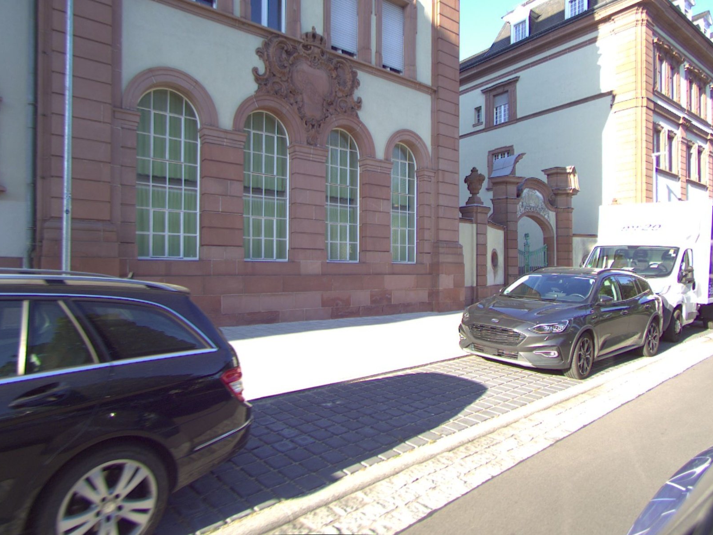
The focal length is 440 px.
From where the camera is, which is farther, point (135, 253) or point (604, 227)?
point (604, 227)

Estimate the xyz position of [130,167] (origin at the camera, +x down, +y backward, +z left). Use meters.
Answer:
(-1.89, -8.37, 4.44)

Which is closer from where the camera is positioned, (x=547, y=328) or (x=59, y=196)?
(x=547, y=328)

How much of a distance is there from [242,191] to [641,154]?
22.8 meters

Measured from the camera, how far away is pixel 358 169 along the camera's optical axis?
492 inches

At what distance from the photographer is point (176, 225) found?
971 centimetres

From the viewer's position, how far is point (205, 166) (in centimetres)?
938

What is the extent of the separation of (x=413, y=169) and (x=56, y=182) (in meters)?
9.85

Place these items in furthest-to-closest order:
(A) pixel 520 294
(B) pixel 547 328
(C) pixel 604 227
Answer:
(C) pixel 604 227 > (A) pixel 520 294 > (B) pixel 547 328

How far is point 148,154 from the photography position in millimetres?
9157

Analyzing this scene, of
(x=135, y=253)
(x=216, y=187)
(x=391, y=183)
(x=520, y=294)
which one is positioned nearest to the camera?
(x=520, y=294)

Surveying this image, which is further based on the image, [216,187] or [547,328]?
[216,187]

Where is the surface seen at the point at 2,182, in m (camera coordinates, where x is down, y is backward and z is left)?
(-1.42, -7.26, 6.16)

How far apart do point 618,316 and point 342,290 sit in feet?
20.7

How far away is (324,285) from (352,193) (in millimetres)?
3041

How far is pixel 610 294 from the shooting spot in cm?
678

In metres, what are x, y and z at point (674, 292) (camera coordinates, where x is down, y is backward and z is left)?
(0.49, -9.65, -6.54)

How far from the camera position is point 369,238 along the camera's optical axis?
12.3 metres

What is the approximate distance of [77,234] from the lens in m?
7.62

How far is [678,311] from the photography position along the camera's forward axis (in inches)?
384

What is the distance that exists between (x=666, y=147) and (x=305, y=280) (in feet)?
81.7

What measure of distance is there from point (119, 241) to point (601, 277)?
8.48 metres

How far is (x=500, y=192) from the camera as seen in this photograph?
18.8m
